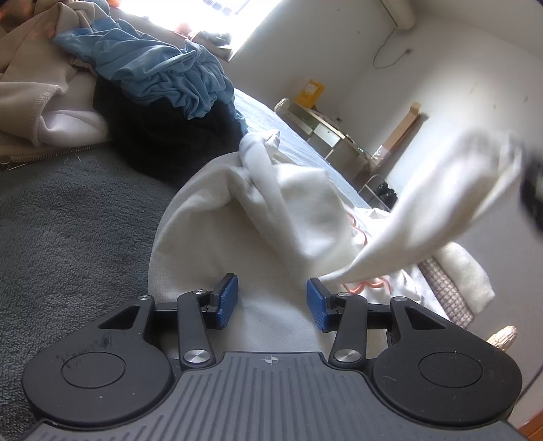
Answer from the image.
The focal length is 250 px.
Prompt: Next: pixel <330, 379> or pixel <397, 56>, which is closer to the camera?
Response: pixel <330, 379>

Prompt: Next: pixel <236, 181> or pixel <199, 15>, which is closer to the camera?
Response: pixel <236, 181>

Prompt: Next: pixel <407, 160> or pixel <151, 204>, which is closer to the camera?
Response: pixel <151, 204>

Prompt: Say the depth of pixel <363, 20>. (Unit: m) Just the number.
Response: 1.79

